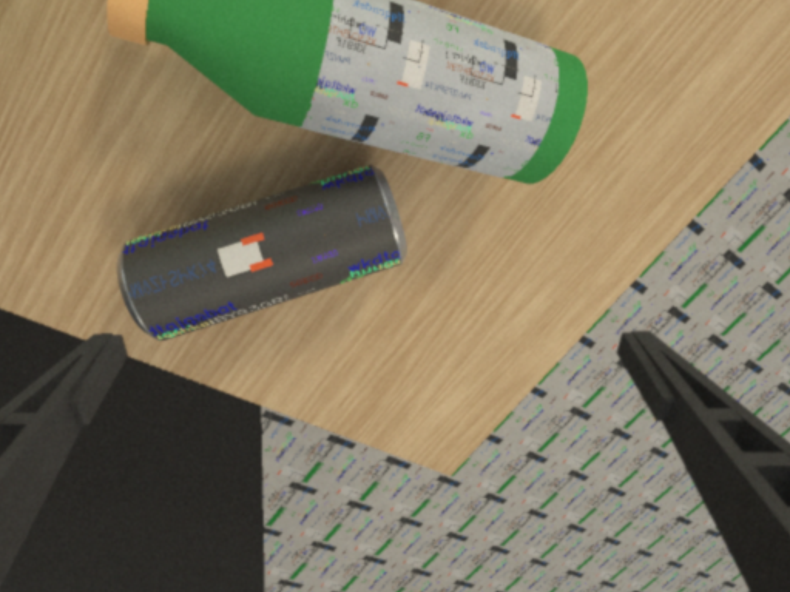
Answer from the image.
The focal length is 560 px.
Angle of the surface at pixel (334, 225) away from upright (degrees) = 59
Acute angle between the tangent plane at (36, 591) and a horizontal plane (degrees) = 90
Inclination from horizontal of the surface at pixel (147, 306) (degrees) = 11
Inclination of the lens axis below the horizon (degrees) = 56
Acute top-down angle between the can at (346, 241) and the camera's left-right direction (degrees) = 13
